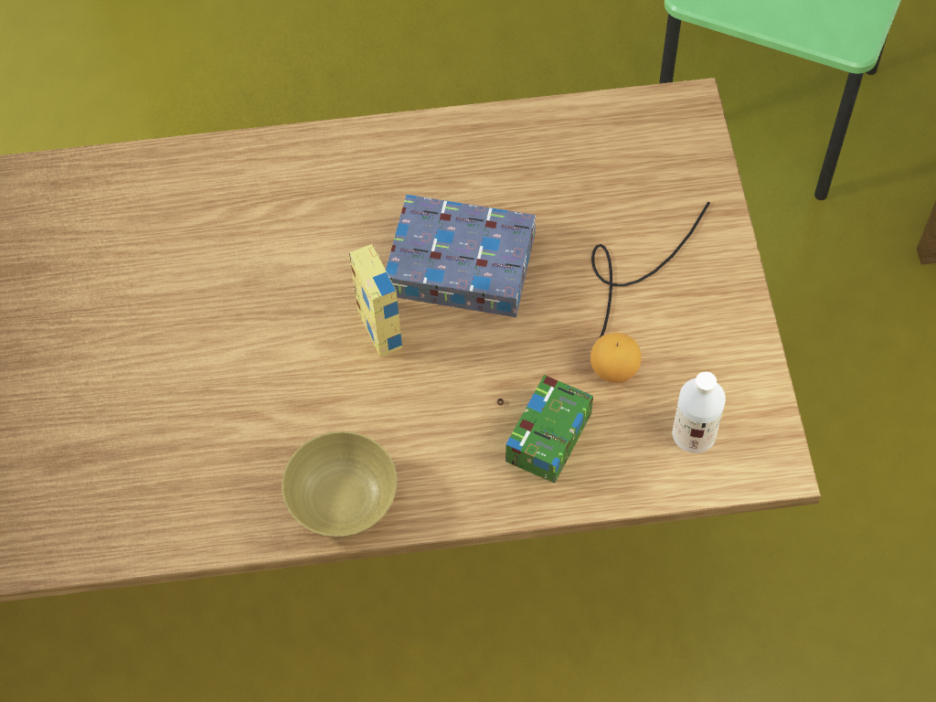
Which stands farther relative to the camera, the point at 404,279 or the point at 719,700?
the point at 719,700

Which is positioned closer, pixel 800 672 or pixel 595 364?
pixel 595 364

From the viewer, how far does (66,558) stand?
243.4 cm

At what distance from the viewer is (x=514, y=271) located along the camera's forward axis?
2.603m

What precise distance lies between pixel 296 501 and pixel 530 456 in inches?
14.03

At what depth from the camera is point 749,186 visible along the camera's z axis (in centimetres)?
360.9

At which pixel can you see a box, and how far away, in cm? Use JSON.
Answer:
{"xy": [376, 300], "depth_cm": 245.0}

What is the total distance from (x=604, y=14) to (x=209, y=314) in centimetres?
160.8

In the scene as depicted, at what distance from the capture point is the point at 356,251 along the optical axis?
248.8cm

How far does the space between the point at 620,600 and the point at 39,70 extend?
1.844 metres

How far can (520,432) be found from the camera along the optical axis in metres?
2.457

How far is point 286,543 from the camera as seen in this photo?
244.0 cm

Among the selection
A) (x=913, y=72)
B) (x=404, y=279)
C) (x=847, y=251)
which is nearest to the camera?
(x=404, y=279)

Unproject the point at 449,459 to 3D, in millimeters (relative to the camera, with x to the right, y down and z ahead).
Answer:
(-29, 166, 2504)

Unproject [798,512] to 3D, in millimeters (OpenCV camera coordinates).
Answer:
(651, 318, 3220)

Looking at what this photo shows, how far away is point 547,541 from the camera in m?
3.199

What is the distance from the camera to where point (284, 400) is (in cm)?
256.0

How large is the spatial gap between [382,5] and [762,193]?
3.342 feet
